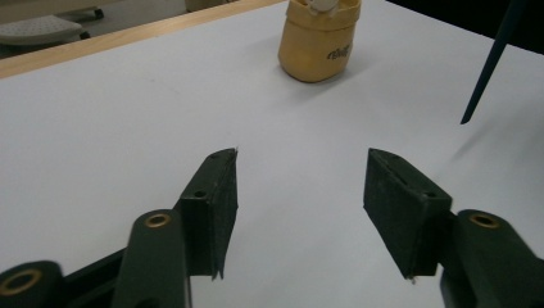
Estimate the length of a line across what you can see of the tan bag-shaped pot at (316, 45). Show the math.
Actual size ≈ 7.5 cm
Edge pixels: (284, 31), (352, 44)
Size in the image = √((352 - 284)² + (44 - 31)²) = 69 px
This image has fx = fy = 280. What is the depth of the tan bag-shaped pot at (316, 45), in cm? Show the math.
Depth = focal length × actual size / size in the image = 280 × 7.5 / 69 = 30.4 cm
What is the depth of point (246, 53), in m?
0.357
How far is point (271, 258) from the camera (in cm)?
17.9
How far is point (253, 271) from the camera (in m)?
0.173
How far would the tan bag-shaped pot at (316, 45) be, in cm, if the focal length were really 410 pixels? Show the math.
Depth = focal length × actual size / size in the image = 410 × 7.5 / 69 = 44.6 cm
